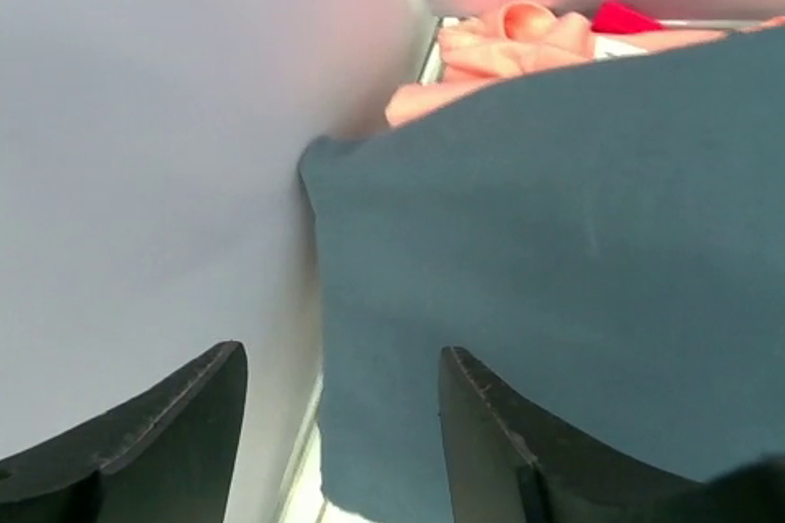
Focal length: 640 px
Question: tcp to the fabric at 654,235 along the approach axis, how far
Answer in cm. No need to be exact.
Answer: About 9 centimeters

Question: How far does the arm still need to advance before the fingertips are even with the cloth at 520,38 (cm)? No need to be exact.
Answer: About 22 centimeters

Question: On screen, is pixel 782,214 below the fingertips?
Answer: No

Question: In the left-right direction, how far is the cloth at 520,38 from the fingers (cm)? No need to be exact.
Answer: Right 8 centimeters

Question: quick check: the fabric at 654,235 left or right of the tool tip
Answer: Right

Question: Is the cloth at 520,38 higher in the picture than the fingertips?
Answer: Yes

